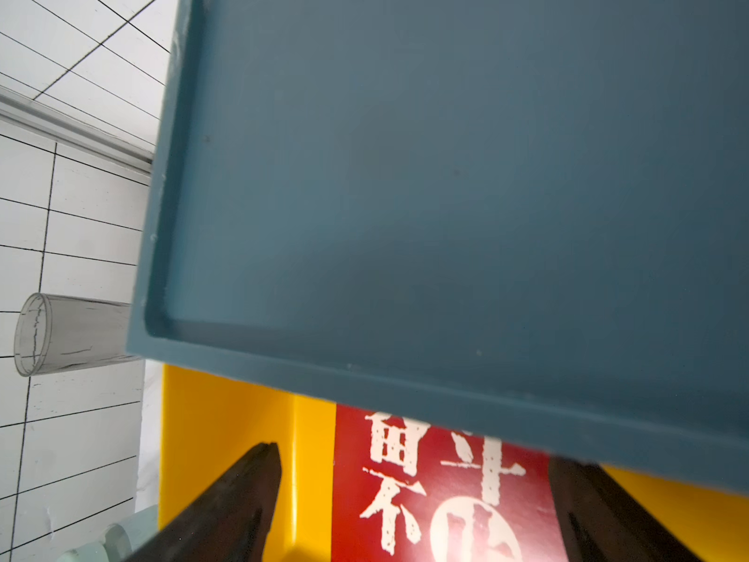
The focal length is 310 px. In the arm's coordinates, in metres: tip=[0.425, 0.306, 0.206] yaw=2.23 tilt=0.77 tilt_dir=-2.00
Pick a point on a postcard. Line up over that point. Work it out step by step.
Postcard: at (436, 500)
Where the gripper would land: (448, 435)
Error right in the image ~ -0.006 m
Error up in the image ~ -0.024 m
Image right, in the arm's axes = (cos(yaw), sin(yaw)) = (cos(2.23), sin(2.23)) = (-0.612, 0.790)
Image up, in the arm's axes = (-sin(yaw), cos(yaw)) = (-0.790, -0.612)
Move = error right * image right + error up * image up = -0.006 * (-0.612, 0.790) + (-0.024) * (-0.790, -0.612) = (0.023, 0.010) m
New position = tip + move = (0.425, 0.306) + (0.023, 0.010) = (0.448, 0.316) m
Distance to move = sqrt(0.023**2 + 0.010**2) = 0.025 m
Lined up before moving (within 0.02 m)? 0.025 >= 0.02, so no
